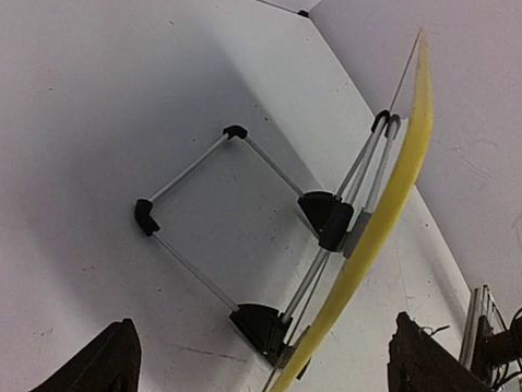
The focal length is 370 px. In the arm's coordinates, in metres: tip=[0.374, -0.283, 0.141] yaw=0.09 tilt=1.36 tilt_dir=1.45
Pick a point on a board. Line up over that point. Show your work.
Board: pixel (413, 151)
Spot straight below the gripper: (94, 382)
Gap right in the picture ≈ -0.009 m (measured parallel to the ground, though from here the point appears right of the landing spot)
Gap up in the picture ≈ 0.025 m
Picture right, in the arm's axes = (cos(yaw), sin(yaw)) = (cos(0.09), sin(0.09)) = (0.996, 0.090)
Picture up, in the arm's axes = (-sin(yaw), cos(yaw)) = (-0.090, 0.996)
Move = gap right × picture right + gap up × picture up = -0.009 × (0.996, 0.090) + 0.025 × (-0.090, 0.996) = (-0.011, 0.024) m
Goal = tip + move = (0.374, -0.283) + (-0.011, 0.024) = (0.363, -0.259) m
Length of the move = √((-0.011)² + 0.024²) = 0.026 m
Lined up to begin with (within 0.02 m)? 0.026 ≥ 0.02, so no
